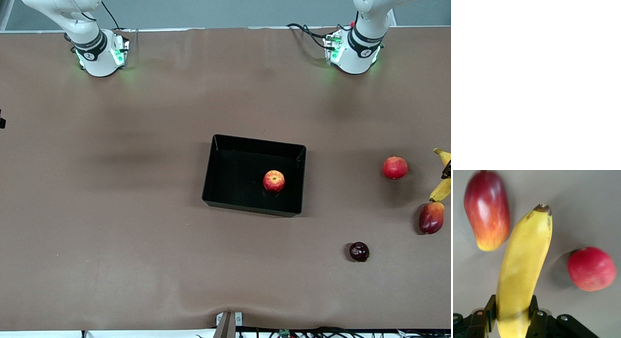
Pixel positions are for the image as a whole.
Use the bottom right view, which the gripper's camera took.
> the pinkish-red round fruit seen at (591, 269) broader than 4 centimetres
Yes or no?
Yes
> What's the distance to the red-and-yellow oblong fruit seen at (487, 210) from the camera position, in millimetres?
192 millimetres, roughly.
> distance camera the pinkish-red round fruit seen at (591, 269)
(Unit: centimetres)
Approximately 21.9 centimetres.
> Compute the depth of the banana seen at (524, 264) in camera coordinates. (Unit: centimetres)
Somewhere near 12.0 centimetres.
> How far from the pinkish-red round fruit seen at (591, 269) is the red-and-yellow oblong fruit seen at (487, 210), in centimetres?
Close to 18.6 centimetres.
